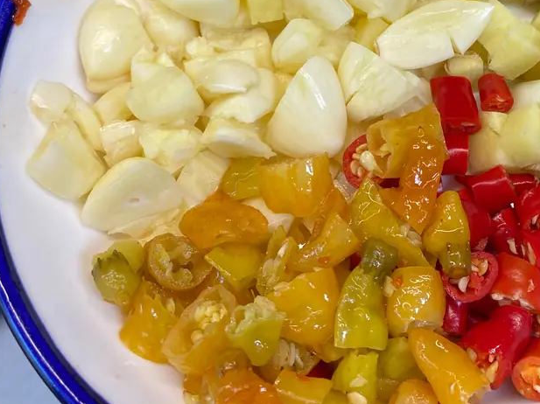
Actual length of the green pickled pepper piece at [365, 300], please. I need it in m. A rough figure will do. ~0.02 m
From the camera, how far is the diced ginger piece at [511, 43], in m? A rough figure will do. ~0.26 m
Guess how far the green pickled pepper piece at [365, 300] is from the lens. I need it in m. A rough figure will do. ~0.23 m
